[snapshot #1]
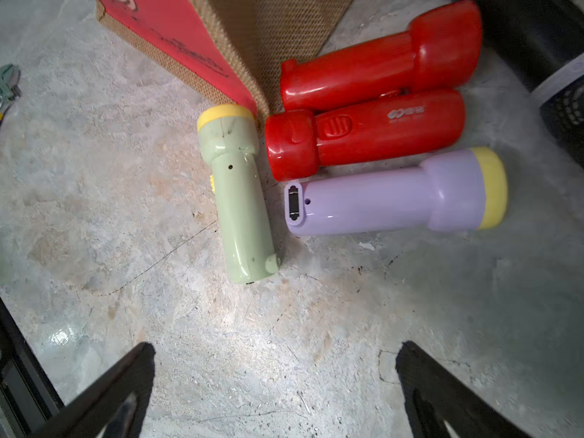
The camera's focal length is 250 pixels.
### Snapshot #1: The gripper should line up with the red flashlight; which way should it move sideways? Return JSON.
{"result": "right"}

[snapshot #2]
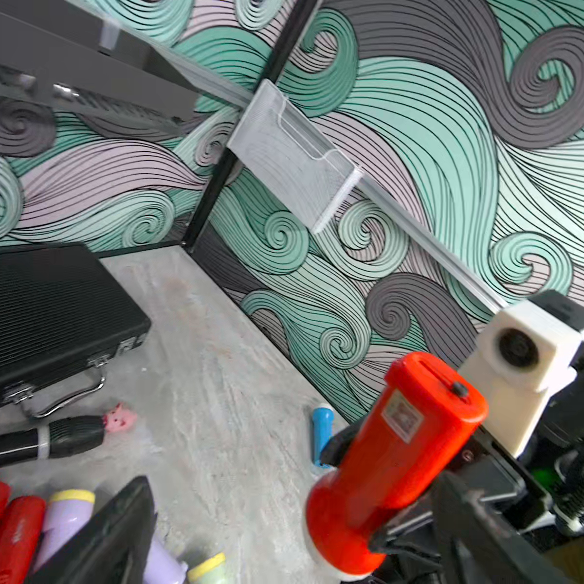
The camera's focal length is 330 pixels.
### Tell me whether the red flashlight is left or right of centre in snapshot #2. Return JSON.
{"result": "right"}

